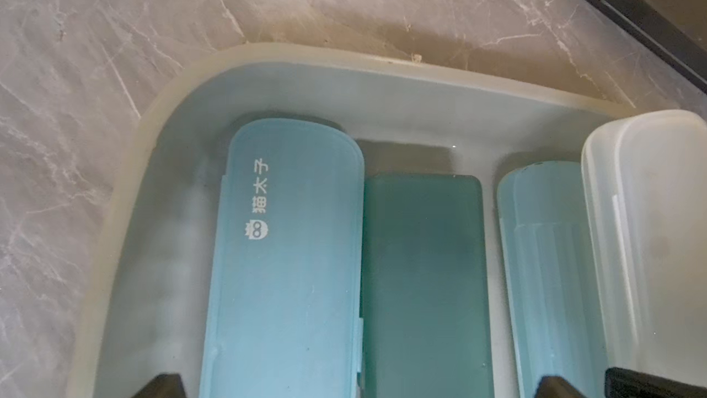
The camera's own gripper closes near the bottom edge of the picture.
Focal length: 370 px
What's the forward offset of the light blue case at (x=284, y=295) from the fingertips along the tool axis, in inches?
Around 3.1 in

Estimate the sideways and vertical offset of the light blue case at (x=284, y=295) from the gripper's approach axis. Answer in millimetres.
33 mm left, then 38 mm down

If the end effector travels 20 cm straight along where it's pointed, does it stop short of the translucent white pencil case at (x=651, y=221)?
No

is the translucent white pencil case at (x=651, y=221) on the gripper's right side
Yes

